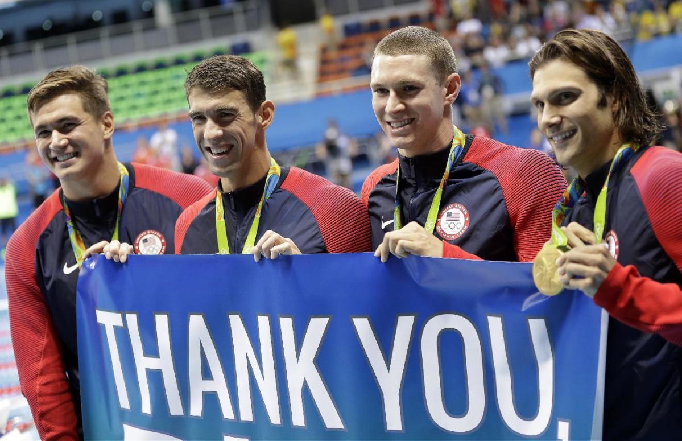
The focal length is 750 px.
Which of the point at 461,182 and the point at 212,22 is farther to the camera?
the point at 212,22

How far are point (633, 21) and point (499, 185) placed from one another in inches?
587

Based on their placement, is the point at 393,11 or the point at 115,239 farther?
the point at 393,11

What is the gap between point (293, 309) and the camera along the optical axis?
2.67m

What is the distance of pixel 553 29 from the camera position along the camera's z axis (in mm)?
18312

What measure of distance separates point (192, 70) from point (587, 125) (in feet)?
5.11

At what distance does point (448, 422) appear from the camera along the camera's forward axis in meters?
2.39

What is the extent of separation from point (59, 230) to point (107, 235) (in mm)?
216

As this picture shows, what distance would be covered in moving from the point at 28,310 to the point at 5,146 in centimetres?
1921

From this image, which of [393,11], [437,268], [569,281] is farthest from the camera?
[393,11]

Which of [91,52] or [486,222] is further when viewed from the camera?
[91,52]

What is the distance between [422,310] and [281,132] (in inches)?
588

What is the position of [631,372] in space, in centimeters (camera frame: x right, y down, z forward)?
(81, 42, 208)

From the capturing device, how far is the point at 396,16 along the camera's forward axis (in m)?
23.0

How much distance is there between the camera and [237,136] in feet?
9.46

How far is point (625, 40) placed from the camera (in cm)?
1602

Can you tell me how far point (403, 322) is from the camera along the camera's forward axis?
2500 mm

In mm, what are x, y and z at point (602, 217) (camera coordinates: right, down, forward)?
(740, -10, 2117)

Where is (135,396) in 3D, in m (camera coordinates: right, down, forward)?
(-0.82, 0.70, 2.96)

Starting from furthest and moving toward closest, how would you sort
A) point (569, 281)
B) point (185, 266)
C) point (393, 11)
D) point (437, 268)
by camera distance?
point (393, 11) > point (185, 266) > point (437, 268) > point (569, 281)

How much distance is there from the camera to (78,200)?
3.30m

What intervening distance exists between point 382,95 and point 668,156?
1.09 meters

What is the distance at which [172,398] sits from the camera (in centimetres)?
288
